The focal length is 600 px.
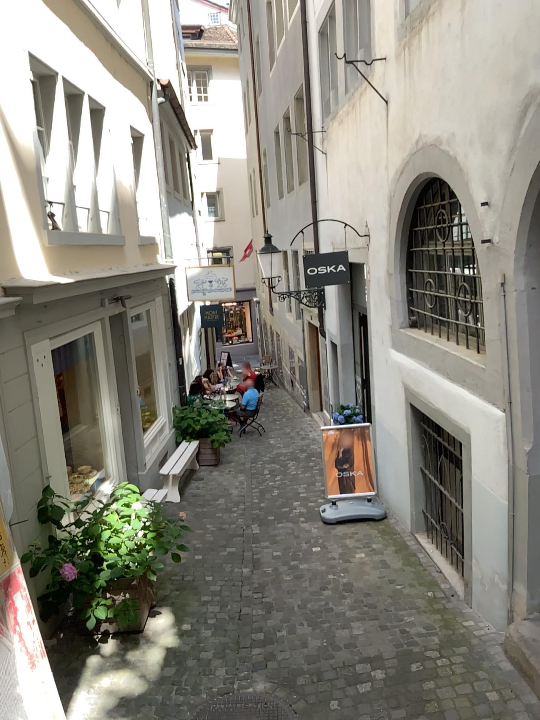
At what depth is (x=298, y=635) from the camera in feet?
15.6

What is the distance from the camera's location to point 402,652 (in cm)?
438

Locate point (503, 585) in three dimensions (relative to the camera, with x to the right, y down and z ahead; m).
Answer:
(1.69, 1.65, 4.38)

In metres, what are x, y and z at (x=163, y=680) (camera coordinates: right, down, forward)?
(-0.78, 2.32, 4.33)

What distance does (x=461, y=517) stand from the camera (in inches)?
192

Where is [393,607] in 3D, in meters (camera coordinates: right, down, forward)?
(1.01, 2.06, 4.98)

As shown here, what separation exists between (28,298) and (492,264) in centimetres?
350

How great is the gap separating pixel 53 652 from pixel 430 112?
5.08 meters

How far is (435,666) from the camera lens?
164 inches

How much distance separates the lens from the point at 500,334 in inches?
161

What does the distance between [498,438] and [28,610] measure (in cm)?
316

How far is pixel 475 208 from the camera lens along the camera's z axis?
403 centimetres

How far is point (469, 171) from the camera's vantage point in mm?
4082

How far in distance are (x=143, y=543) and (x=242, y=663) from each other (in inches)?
47.5

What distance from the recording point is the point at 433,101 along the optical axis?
15.1 feet

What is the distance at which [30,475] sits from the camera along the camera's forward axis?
190 inches
